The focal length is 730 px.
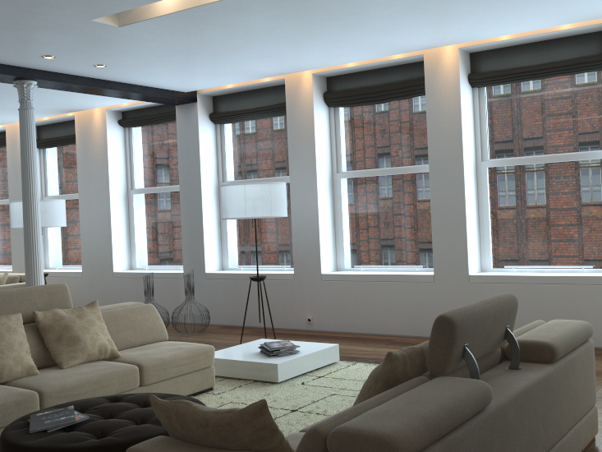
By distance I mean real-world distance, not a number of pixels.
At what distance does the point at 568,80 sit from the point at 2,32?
5.20 metres

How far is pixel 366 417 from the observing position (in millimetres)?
2418

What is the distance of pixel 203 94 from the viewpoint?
960 centimetres

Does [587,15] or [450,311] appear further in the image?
[587,15]

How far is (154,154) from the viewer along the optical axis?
416 inches

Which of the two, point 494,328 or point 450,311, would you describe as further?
point 494,328

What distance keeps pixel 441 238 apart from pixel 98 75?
4116 millimetres

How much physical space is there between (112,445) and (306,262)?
524 centimetres

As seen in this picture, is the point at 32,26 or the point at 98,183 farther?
the point at 98,183

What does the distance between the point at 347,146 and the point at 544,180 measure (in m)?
2.41

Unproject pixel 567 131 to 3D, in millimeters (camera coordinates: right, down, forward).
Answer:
(2655, -935, 7086)

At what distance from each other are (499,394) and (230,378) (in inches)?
141

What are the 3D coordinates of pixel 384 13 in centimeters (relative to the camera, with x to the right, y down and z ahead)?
(69, -175, 593)

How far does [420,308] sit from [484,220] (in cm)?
116

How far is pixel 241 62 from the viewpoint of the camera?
25.2 ft

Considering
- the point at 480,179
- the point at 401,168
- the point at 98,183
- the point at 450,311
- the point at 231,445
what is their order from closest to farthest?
the point at 231,445 → the point at 450,311 → the point at 480,179 → the point at 401,168 → the point at 98,183

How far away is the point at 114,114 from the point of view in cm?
1071

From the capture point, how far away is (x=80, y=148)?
10.9 meters

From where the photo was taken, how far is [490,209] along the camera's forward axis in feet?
24.8

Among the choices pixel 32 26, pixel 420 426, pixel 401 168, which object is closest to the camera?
pixel 420 426

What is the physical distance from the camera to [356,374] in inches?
241

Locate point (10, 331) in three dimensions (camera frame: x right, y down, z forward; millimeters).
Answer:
(-1926, 700, 4982)

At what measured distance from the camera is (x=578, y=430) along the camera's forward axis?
376cm
